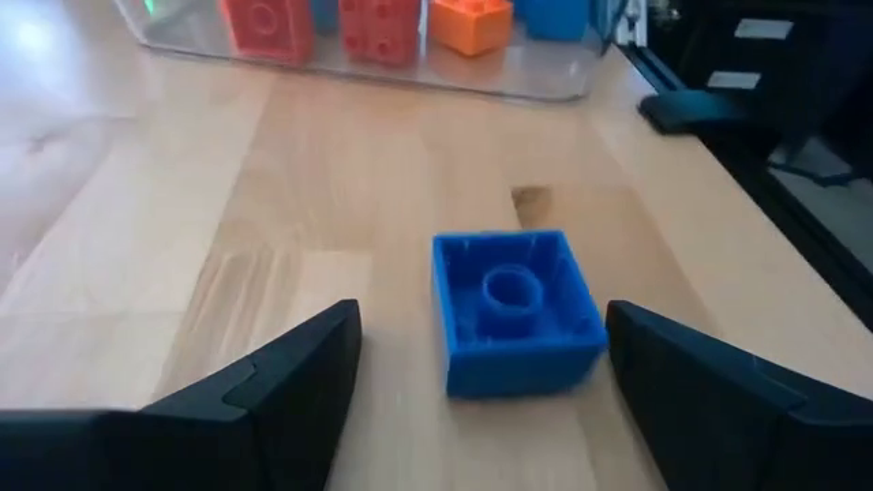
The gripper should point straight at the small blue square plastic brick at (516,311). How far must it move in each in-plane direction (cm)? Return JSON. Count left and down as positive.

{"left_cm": -0.6, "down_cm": -1.2}

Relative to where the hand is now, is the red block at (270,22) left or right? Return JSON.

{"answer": "left"}

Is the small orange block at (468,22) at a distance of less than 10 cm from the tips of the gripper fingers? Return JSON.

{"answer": false}

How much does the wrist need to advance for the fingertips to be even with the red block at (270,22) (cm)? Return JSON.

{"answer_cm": 12.7}

